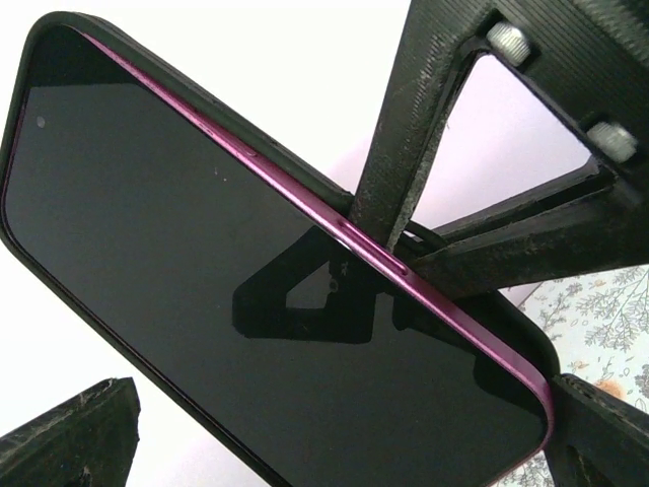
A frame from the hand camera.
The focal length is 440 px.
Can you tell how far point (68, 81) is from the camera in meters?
About 0.105 m
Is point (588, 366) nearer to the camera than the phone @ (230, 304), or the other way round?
The phone @ (230, 304)
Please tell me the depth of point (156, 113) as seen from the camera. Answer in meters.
About 0.098 m
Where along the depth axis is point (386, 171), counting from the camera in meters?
About 0.085 m
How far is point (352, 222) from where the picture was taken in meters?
About 0.093 m
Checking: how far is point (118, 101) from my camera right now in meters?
About 0.101 m
